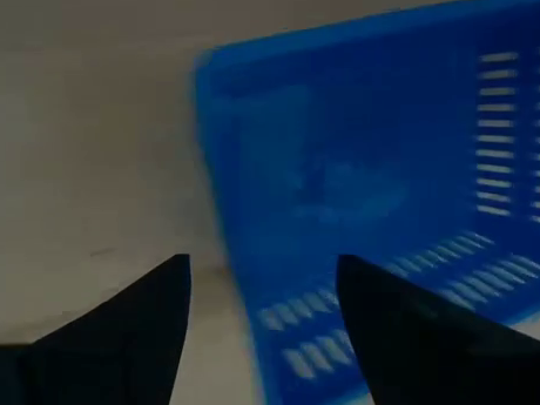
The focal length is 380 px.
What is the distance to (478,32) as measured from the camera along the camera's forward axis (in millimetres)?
174

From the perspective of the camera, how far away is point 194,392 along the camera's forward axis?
17.0 cm

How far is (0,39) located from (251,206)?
10.1 centimetres

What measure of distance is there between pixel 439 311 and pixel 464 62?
0.468 feet

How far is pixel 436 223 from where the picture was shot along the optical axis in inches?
7.61

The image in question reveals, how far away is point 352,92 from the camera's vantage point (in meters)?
0.159

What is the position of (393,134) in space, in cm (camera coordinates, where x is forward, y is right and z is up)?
(17.2, 5.4, 3.0)

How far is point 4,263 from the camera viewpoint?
4.79 inches

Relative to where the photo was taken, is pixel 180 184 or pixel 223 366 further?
pixel 223 366

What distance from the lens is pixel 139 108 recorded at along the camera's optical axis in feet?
0.420

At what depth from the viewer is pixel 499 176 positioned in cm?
18.9

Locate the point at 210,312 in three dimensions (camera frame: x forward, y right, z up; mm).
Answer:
(163, -26, -48)

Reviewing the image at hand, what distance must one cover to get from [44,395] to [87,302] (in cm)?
11.6

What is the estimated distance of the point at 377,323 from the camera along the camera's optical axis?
0.276 ft

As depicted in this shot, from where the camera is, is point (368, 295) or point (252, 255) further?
point (252, 255)

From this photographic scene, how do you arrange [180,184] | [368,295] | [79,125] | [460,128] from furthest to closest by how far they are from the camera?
[460,128]
[180,184]
[79,125]
[368,295]

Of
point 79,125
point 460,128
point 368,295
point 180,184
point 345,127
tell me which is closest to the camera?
point 368,295

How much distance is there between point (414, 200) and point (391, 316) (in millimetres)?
118

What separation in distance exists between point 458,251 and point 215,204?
0.394 feet

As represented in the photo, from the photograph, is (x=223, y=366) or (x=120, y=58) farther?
(x=223, y=366)

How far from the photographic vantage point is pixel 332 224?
0.172 metres

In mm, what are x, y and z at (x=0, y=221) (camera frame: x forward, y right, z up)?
(118, -90, -6)

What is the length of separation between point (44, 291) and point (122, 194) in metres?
0.046
